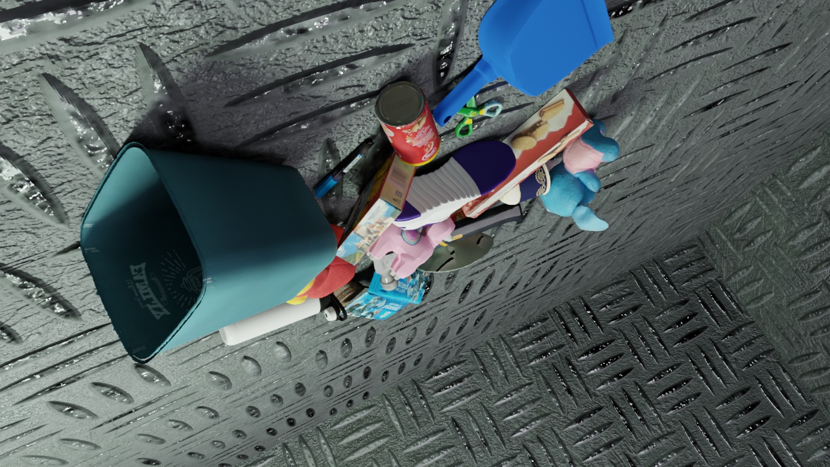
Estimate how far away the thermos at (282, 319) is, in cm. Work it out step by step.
Edges: (219, 333), (342, 305)
Physical size parallel to the image plane ≈ 24.3 cm
Apparent size = sqrt((342 - 219)^2 + (333 - 305)^2) = 126 px
Focal length ≈ 600 px
Depth = focal length * physical size / apparent size = 600 * 24.3 / 126 = 115.7 cm
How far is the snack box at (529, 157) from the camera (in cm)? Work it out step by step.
Edges: (461, 208), (583, 108)
Physical size parallel to the image plane ≈ 27.8 cm
Apparent size = sqrt((583 - 461)^2 + (208 - 108)^2) = 158 px
Depth = focal length * physical size / apparent size = 600 * 27.8 / 158 = 105.6 cm
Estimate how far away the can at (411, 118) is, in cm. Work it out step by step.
Edges: (390, 83), (424, 164)
Physical size parallel to the image plane ≈ 11.7 cm
Apparent size = sqrt((424 - 390)^2 + (164 - 83)^2) = 88 px
Depth = focal length * physical size / apparent size = 600 * 11.7 / 88 = 79.8 cm
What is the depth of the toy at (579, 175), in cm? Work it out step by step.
Edges: (597, 119), (581, 230)
Physical size parallel to the image plane ≈ 21.2 cm
Apparent size = sqrt((597 - 581)^2 + (230 - 119)^2) = 112 px
Depth = focal length * physical size / apparent size = 600 * 21.2 / 112 = 113.6 cm
